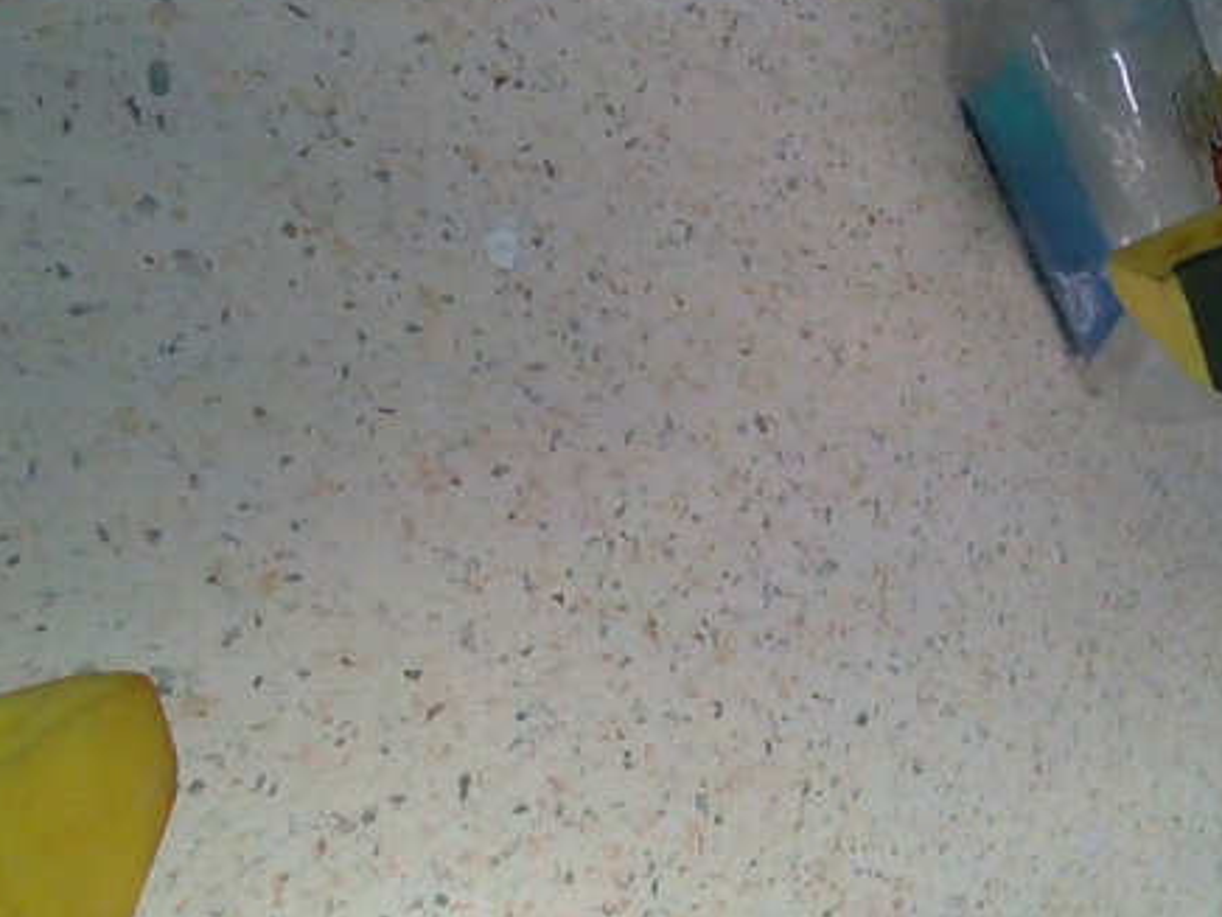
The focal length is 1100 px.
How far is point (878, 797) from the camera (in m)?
0.251
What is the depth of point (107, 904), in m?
0.085
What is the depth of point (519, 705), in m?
0.193
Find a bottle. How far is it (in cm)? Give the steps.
Location: (1094, 99)
Edges: (997, 180), (1219, 92)
Size in the image = sqrt((1219 - 997)^2 + (180 - 92)^2) = 239 px
Actual size ≈ 6.2 cm
Distance from the camera = focal length * actual size / size in the image = 1100 * 6.2 / 239 = 28.5 cm
